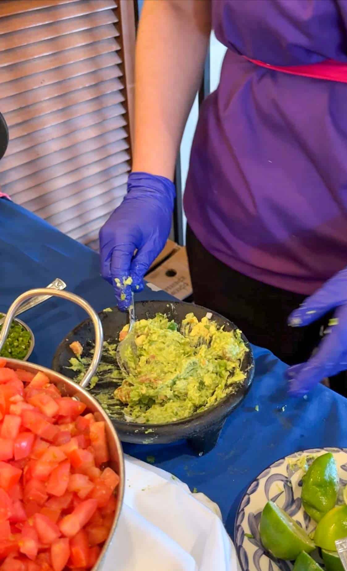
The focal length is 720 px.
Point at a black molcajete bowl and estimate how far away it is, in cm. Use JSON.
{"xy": [177, 430], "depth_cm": 71.7}
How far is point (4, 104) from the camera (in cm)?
136.3
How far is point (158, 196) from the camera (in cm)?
99.7
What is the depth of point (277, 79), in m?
0.89
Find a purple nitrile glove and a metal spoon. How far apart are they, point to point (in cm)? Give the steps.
Purple nitrile glove: pixel (136, 233), depth: about 92.8 cm
Metal spoon: pixel (128, 343), depth: about 84.8 cm
Difference in the image plane: about 13.6 cm
Depth difference = 92.8 - 84.8 = 8.0 cm
Total distance = sqrt(difference in the image plane^2 + depth difference^2) = sqrt(13.6^2 + 8.0^2) = 15.8 cm
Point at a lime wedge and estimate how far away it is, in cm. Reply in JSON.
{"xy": [320, 486], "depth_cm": 70.3}
